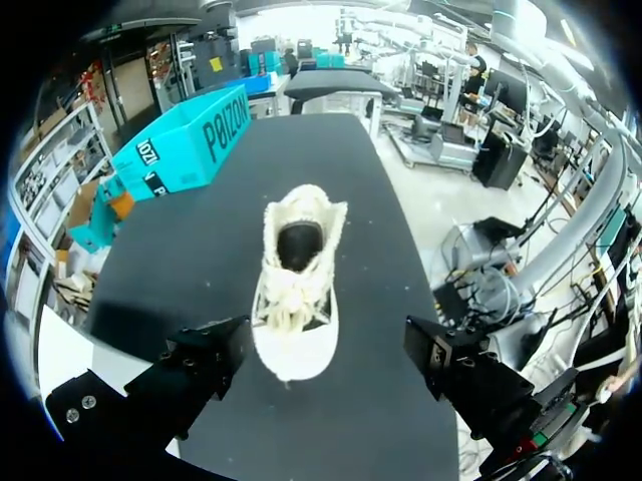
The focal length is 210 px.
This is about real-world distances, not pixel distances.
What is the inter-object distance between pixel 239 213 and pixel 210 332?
0.321m

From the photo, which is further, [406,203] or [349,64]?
[349,64]

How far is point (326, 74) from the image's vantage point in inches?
57.29

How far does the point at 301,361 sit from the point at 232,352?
0.408 ft

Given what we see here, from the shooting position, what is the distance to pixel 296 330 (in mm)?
184

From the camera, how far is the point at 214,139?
409mm

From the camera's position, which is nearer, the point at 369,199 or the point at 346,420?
the point at 346,420

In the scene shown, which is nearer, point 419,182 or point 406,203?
point 406,203

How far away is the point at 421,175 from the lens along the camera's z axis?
1652 millimetres

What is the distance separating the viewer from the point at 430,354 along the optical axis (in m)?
0.074

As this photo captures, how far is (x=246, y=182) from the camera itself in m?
0.413

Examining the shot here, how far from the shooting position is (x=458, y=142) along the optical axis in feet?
5.026

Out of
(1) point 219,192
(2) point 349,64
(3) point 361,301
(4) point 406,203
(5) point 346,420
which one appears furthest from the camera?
(2) point 349,64

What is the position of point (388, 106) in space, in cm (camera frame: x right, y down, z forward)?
(90.9, -205.1, 252.1)

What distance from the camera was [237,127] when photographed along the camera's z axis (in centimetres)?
53.5

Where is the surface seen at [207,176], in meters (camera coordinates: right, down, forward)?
(-0.267, -0.157, 0.404)

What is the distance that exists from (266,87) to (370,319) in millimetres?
1564

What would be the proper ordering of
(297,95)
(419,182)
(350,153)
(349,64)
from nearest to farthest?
(350,153)
(297,95)
(419,182)
(349,64)

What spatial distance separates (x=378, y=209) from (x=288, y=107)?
135.0 cm

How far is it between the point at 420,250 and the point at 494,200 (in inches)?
46.14

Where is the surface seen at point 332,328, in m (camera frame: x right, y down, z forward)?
(0.006, 0.082, 0.205)

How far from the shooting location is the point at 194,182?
1.321ft

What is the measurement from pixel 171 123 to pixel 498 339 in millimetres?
1474
